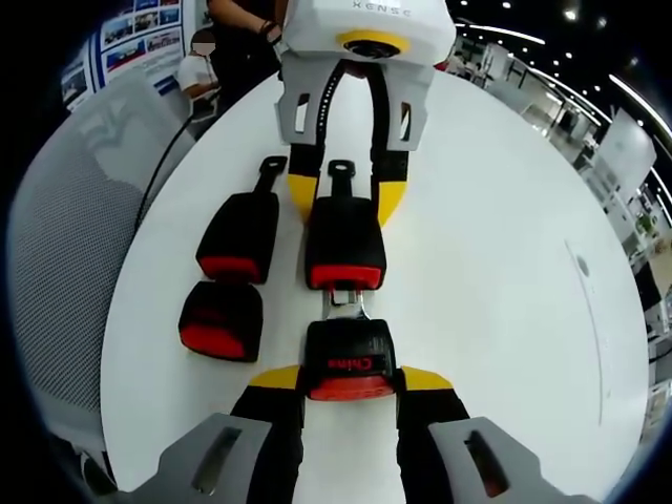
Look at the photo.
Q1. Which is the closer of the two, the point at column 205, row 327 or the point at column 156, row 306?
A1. Between the point at column 205, row 327 and the point at column 156, row 306, the one that comes first in depth is the point at column 205, row 327.

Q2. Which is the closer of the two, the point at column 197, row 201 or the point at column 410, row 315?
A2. Between the point at column 197, row 201 and the point at column 410, row 315, the one that comes first in depth is the point at column 410, row 315.

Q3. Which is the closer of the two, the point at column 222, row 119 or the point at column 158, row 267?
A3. Between the point at column 222, row 119 and the point at column 158, row 267, the one that comes first in depth is the point at column 158, row 267.

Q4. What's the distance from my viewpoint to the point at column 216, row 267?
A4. The range from the camera to the point at column 216, row 267 is 135 millimeters.

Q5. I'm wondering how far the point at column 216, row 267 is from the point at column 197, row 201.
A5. In the real scene, the point at column 197, row 201 and the point at column 216, row 267 are separated by 115 millimeters, point to point.

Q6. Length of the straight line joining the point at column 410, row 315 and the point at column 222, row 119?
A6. As the crow flies, the point at column 410, row 315 to the point at column 222, row 119 is 438 millimeters.

